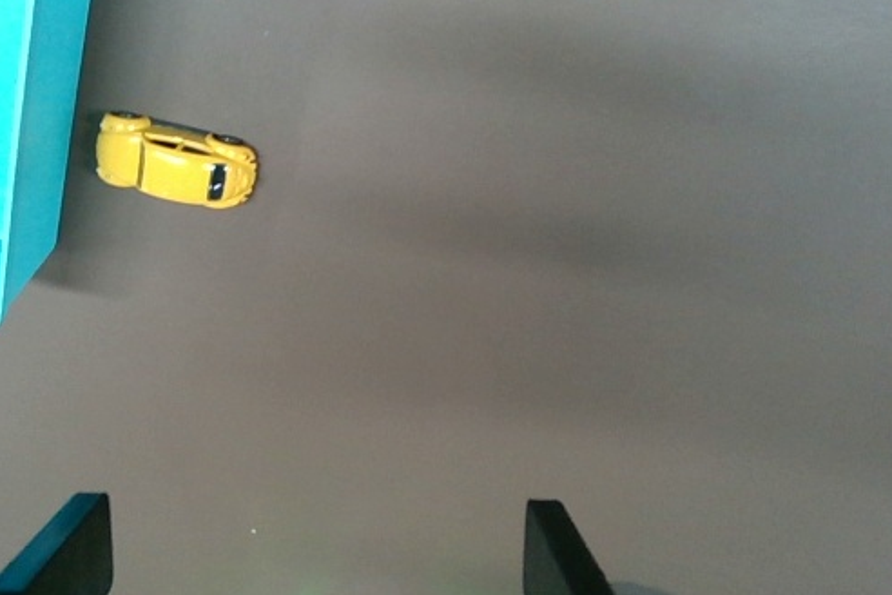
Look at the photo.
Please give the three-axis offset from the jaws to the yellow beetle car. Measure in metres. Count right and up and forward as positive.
(-0.108, 0.106, 0.294)
